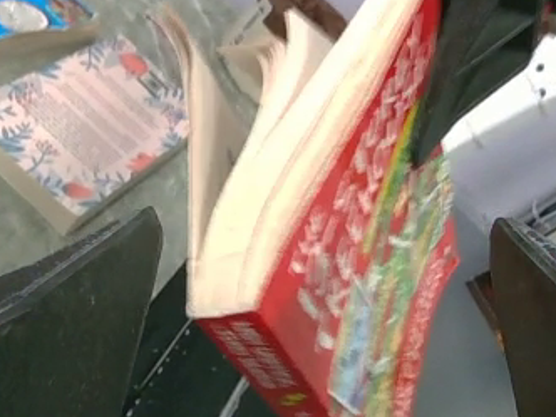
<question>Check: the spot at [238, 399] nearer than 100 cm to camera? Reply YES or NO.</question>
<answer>YES</answer>
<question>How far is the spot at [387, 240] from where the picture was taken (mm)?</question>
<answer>242 mm</answer>
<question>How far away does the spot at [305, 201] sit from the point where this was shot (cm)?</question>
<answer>16.3 cm</answer>
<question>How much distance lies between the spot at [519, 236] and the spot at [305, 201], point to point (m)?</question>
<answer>0.056 m</answer>
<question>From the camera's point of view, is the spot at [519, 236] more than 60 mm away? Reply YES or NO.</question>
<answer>YES</answer>
